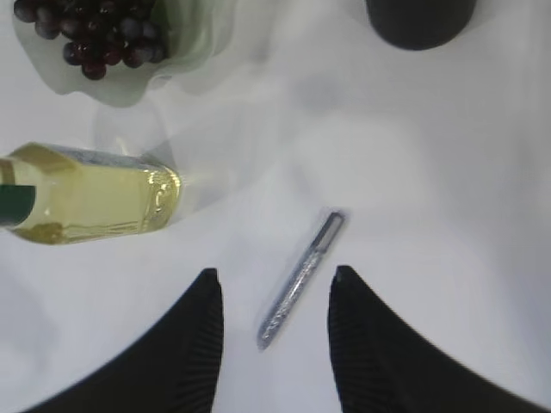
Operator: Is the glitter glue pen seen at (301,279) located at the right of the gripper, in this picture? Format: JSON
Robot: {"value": true}
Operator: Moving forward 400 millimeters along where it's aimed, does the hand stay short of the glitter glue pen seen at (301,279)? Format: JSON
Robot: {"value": false}
